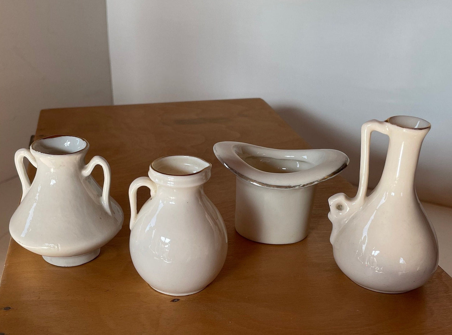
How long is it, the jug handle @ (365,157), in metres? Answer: Approx. 0.05 metres.
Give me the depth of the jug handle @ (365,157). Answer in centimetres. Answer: Approx. 37 centimetres.
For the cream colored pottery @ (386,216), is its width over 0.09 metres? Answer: No.
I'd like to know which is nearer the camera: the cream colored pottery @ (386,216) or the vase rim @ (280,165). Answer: The cream colored pottery.
